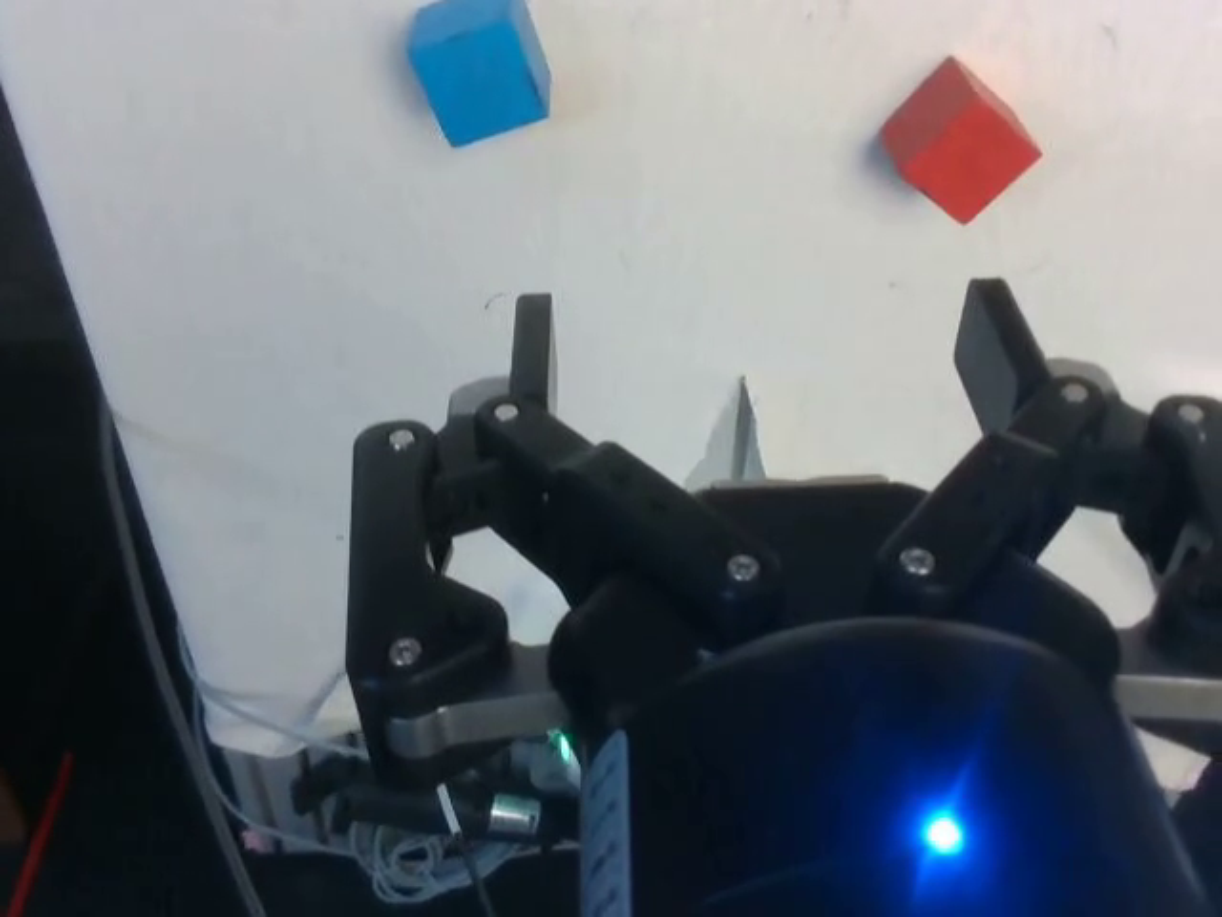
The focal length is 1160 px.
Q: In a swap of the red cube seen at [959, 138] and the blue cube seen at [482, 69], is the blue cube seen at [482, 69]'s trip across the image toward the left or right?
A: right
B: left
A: A
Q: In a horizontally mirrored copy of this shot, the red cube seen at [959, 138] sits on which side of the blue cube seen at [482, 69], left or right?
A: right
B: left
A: B
